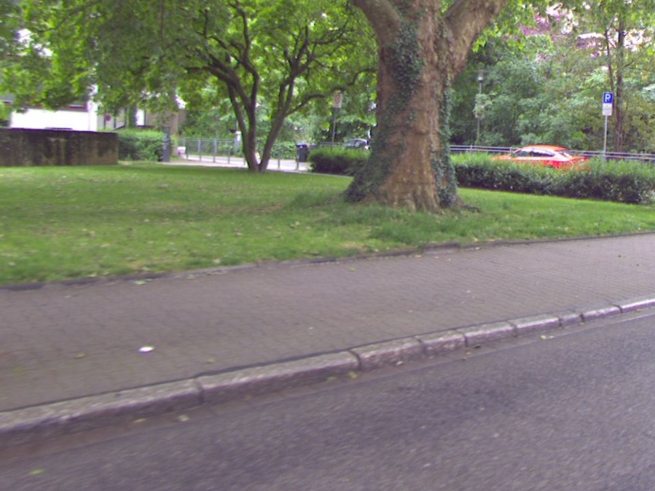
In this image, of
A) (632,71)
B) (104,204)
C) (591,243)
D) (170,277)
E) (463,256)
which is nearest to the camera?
(170,277)

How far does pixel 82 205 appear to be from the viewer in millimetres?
12953

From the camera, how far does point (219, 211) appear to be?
12.1 meters

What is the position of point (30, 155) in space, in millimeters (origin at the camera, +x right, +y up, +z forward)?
(-9956, 3013, 25857)

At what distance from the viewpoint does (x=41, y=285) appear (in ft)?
23.2

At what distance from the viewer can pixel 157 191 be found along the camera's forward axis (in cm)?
1568

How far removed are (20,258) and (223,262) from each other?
1940 millimetres

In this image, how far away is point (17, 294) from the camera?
6750 mm

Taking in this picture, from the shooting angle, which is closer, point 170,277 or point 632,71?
point 170,277

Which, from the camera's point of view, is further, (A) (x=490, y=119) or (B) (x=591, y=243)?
(A) (x=490, y=119)

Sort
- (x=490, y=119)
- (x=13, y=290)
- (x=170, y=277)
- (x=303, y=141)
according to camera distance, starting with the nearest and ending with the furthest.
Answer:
1. (x=13, y=290)
2. (x=170, y=277)
3. (x=490, y=119)
4. (x=303, y=141)

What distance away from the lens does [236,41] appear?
93.8ft

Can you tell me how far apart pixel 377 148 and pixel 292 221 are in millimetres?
2261

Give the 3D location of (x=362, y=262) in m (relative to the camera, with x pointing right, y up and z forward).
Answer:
(0.43, -0.19, 8.68)

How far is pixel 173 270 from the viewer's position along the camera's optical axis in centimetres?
775

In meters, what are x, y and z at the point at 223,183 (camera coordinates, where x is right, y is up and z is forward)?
(-2.65, 1.57, 19.11)

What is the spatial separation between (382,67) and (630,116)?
87.3ft

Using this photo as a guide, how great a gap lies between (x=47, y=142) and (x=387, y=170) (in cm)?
1799

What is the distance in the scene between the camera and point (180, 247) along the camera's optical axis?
8584mm

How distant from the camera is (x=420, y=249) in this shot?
948 centimetres

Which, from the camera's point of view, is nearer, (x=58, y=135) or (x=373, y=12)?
(x=373, y=12)

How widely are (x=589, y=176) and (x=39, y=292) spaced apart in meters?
16.8

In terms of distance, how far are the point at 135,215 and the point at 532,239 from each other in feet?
19.3
